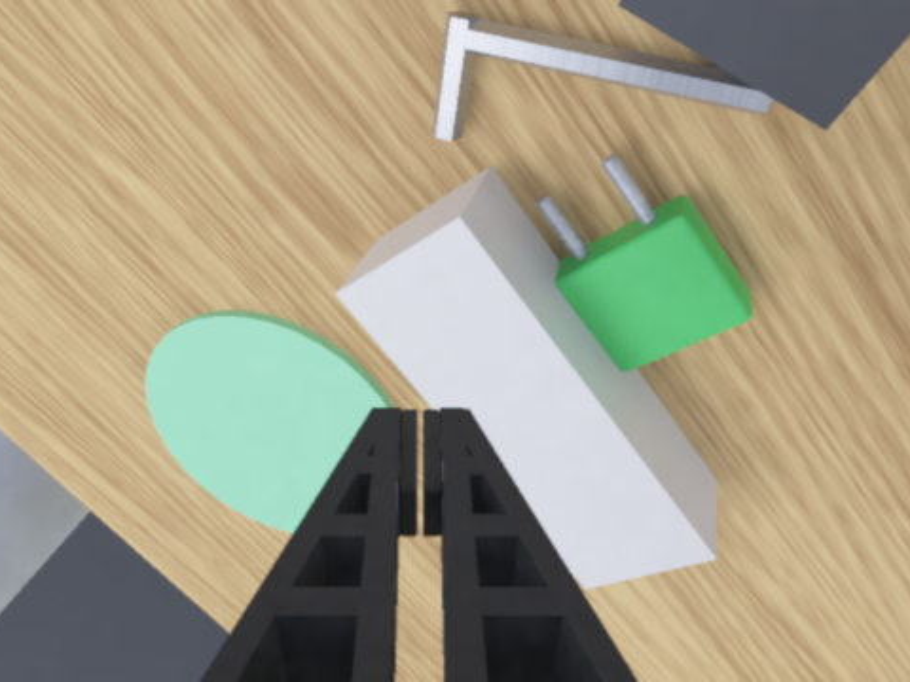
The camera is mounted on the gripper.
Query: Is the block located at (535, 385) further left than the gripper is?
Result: no
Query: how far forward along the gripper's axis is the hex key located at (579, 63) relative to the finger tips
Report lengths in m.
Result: 0.090m from the fingertips.
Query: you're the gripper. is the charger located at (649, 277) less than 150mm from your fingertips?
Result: yes
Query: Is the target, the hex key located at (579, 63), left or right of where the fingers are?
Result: It's right for the hex key located at (579, 63).
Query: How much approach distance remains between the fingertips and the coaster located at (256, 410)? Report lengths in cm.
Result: Close to 12.6cm.
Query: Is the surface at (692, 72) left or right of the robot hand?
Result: From what I can see, right.
